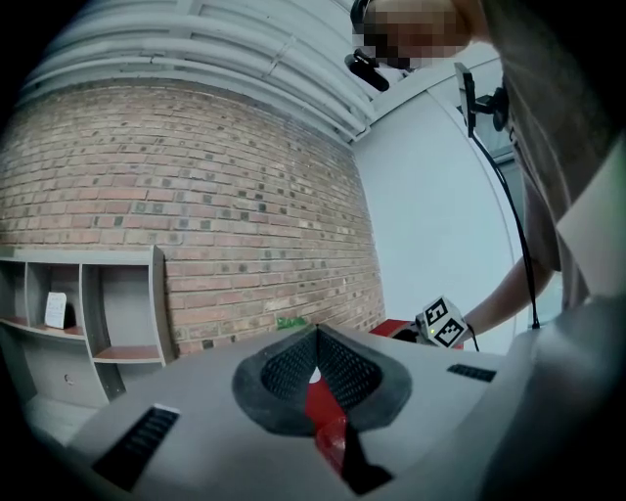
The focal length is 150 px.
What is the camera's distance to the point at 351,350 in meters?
0.069

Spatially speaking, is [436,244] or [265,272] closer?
[265,272]

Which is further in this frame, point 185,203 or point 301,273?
point 301,273

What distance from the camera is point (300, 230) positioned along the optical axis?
0.824 metres

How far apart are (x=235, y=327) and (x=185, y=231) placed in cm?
43.2

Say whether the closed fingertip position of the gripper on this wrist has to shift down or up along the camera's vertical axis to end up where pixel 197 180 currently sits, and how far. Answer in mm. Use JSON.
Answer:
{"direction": "up", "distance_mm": 370}

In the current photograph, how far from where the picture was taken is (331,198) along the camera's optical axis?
105.6 cm

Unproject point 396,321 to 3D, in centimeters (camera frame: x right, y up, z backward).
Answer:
(71.7, -59.1, -107.8)

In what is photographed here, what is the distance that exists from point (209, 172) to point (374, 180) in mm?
1413

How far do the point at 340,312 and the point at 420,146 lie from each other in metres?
1.543

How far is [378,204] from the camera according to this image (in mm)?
1327

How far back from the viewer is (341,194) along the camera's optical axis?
45.73 inches

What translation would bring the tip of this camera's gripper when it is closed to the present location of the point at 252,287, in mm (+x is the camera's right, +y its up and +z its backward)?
(-262, -100, -492)

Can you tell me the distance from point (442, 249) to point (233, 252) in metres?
1.337

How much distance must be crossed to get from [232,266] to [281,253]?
240mm

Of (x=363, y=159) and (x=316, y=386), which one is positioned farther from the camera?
(x=363, y=159)

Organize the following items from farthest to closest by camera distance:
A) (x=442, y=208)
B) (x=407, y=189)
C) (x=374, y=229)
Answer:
(x=374, y=229)
(x=407, y=189)
(x=442, y=208)

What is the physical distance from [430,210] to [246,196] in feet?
4.229

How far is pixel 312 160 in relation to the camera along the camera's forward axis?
3.362 ft

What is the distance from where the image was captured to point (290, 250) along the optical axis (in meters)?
0.759

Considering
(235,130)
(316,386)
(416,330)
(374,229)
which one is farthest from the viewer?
(374,229)

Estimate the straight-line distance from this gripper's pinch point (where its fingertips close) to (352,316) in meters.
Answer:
0.964

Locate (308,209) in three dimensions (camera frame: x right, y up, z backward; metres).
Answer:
(-0.020, 0.259, -0.892)

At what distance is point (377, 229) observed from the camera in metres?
1.341

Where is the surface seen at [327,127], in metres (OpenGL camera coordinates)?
(0.165, 1.328, -1.298)

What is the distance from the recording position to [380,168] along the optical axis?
1.290 metres

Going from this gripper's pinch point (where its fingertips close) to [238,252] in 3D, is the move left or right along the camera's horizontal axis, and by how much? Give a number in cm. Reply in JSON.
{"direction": "left", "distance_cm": 32.3}
